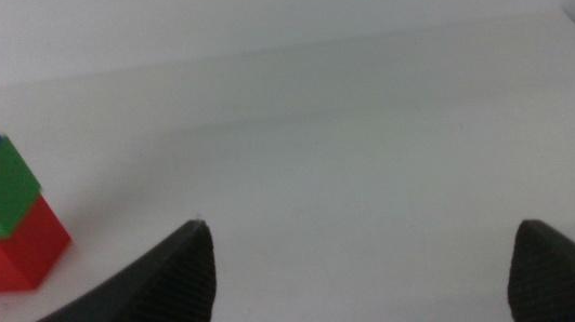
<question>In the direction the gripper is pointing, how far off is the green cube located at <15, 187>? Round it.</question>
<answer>About 20cm along the axis.</answer>
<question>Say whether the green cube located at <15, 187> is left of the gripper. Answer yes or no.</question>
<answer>yes</answer>
